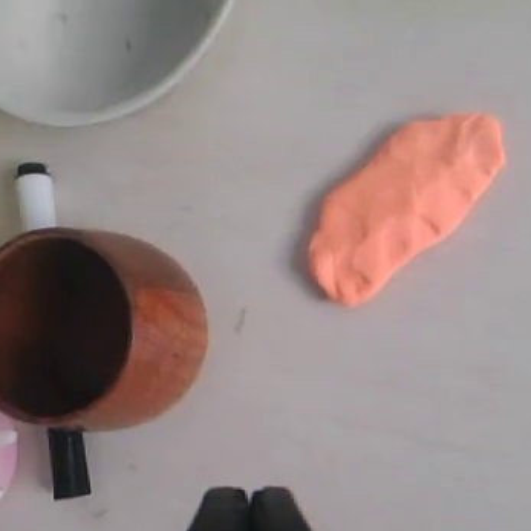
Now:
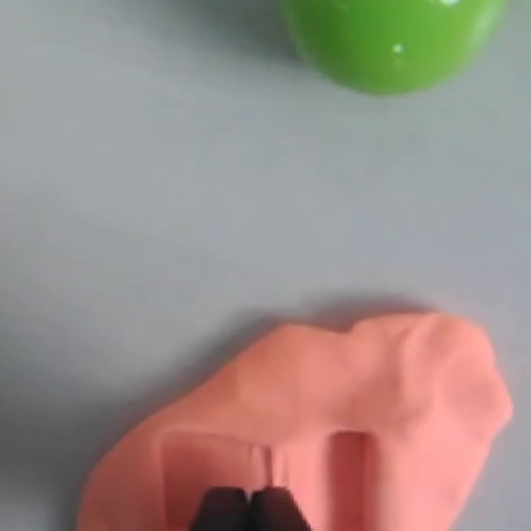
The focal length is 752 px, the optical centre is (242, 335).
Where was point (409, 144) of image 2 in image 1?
out of view
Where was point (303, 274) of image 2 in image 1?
[397, 58]
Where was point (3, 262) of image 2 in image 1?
[264, 71]
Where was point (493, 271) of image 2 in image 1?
[481, 45]
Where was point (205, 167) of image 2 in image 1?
[353, 18]
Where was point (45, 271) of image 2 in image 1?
[282, 73]
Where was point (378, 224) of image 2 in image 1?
[429, 32]
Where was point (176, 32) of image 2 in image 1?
out of view
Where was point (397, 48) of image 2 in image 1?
out of view
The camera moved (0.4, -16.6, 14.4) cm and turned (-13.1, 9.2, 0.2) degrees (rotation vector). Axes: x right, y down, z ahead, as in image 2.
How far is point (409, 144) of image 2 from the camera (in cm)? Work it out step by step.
Same point in image 1: out of view, so can't triangulate
Depth by eye ≈ 12.6 cm
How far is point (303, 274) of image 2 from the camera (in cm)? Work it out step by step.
Same point in image 1: (397, 58)
Lens distortion: small
Corrected for the turn = (397, 58) rotated by (13.1, -9.2, -0.2) degrees = (283, -151)
Parallax in y = -151 - 274 = -425 px
Pixels from centre = -151 - 335 = -486 px
Depth = (focal length · move down - pixels from centre · move ahead) / parallax = (752 · (-16.6) - (-486) · 14.4) / (-425) = (-12483.2 - (-6998.4)) / (-425) = -5484.8 / (-425) = 12.9 cm
